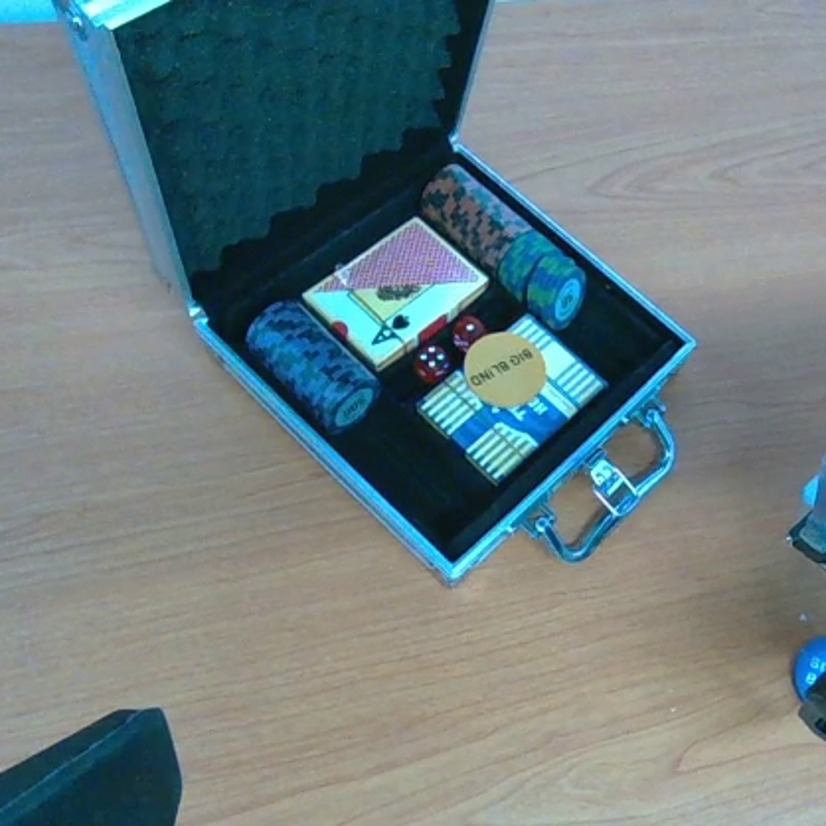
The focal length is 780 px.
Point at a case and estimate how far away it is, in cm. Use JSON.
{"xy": [279, 129], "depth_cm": 37.0}
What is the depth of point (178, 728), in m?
0.37
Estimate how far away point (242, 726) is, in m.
0.38
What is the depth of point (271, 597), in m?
0.40
